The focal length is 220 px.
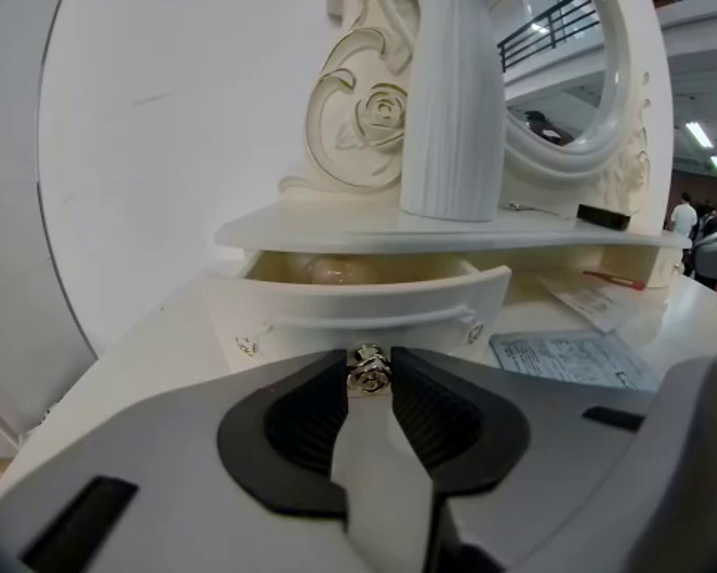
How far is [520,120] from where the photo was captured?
7.92 inches

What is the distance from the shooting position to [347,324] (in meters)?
0.10

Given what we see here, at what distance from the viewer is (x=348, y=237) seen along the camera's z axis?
0.405ft

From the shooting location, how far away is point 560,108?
194mm

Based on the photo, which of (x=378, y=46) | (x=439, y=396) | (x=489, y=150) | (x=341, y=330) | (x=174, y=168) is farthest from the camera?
(x=174, y=168)

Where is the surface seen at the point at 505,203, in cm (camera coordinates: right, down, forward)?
(19.0, -10.1, 23.8)

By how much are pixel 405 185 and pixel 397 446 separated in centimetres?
18.5

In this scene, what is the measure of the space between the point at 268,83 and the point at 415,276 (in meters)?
0.25

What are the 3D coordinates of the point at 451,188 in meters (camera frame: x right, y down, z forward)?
(0.069, -0.071, 0.146)

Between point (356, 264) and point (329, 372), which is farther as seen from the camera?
point (356, 264)

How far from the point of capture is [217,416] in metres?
0.06

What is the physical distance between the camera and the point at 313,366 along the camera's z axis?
0.09 meters

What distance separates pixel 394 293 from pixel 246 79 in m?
0.28

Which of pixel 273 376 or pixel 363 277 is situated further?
pixel 363 277

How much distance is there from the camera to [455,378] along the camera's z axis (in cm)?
7.5

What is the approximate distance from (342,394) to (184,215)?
0.30 m

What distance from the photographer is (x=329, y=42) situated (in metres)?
0.15

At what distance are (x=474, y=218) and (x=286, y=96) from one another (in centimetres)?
22.6

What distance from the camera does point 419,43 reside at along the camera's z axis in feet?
0.38

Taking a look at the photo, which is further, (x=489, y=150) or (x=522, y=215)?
(x=522, y=215)

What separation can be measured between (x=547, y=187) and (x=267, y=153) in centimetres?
36.3

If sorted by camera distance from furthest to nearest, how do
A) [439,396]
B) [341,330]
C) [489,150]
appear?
[489,150] > [341,330] > [439,396]

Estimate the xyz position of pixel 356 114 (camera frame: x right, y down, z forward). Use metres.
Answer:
(-0.004, -0.171, 0.183)
